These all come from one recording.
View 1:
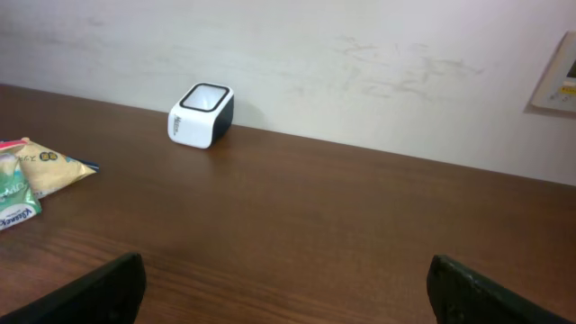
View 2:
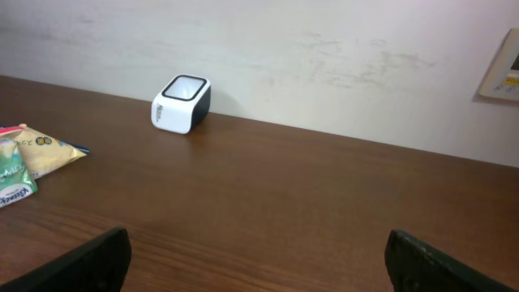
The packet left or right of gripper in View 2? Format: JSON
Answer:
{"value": "left"}
